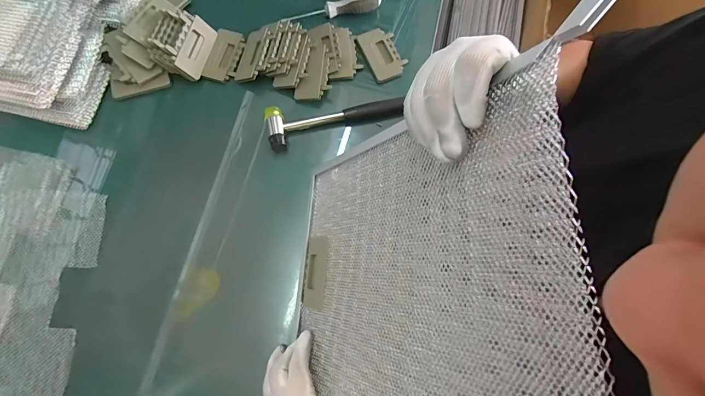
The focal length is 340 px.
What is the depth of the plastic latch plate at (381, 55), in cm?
53.4
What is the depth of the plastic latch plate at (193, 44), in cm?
50.4
